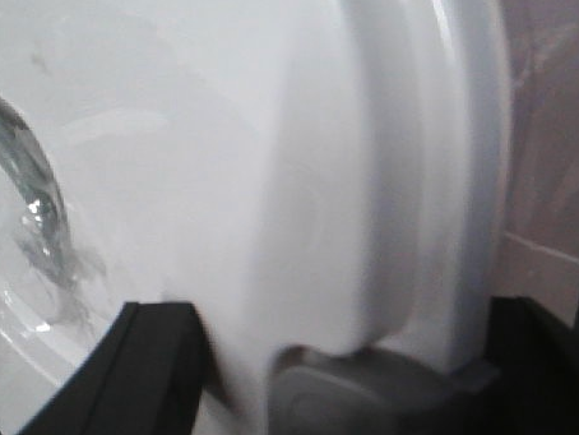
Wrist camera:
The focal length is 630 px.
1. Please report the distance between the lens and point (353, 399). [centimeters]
8.4 cm
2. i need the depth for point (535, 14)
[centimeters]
10.2 cm
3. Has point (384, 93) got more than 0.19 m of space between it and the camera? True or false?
false
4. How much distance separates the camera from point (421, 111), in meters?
0.078 m
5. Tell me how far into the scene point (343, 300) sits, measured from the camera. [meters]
0.087 m
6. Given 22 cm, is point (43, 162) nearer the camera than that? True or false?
true
